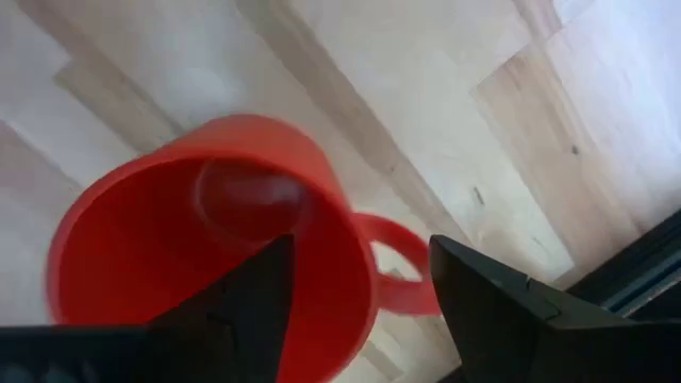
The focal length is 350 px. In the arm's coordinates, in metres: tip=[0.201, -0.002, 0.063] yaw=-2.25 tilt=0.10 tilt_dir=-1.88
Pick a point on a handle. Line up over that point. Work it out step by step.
Handle: pixel (377, 229)
Spot straight below the gripper: (347, 179)
Gap right in the image ≈ 0.014 m
Gap up in the image ≈ -0.022 m
Image right, in the arm's axes = (cos(yaw), sin(yaw)) = (cos(-2.25), sin(-2.25)) = (-0.628, -0.778)
Image up, in the arm's axes = (-sin(yaw), cos(yaw)) = (0.778, -0.628)
Move = gap right × image right + gap up × image up = 0.014 × (-0.628, -0.778) + (-0.022) × (0.778, -0.628) = (-0.026, 0.003) m
New position = tip + move = (0.201, -0.002) + (-0.026, 0.003) = (0.175, 0.001) m
Length of the move = √((-0.026)² + 0.003²) = 0.026 m
Lined up already (within 0.02 m)? 0.026 ≥ 0.02, so no
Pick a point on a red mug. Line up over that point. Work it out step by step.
Red mug: pixel (156, 233)
Spot straight below the gripper: (347, 179)
Gap right in the image ≈ -0.086 m
Gap up in the image ≈ -0.011 m
Image right, in the arm's axes = (cos(yaw), sin(yaw)) = (cos(-2.25), sin(-2.25)) = (-0.628, -0.778)
Image up, in the arm's axes = (-sin(yaw), cos(yaw)) = (0.778, -0.628)
Move = gap right × image right + gap up × image up = -0.086 × (-0.628, -0.778) + (-0.011) × (0.778, -0.628) = (0.045, 0.074) m
New position = tip + move = (0.201, -0.002) + (0.045, 0.074) = (0.246, 0.072) m
Length of the move = √(0.045² + 0.074²) = 0.087 m
Lined up already (within 0.02 m)? 0.087 ≥ 0.02, so no
